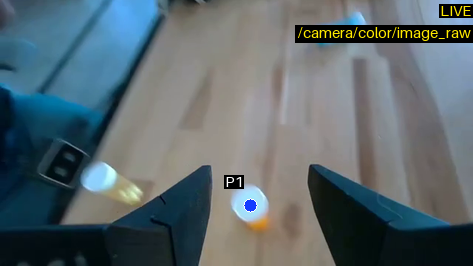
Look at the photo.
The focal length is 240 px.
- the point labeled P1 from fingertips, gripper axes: Left: 0.00 m, then down: 0.06 m, then forward: 0.06 m.
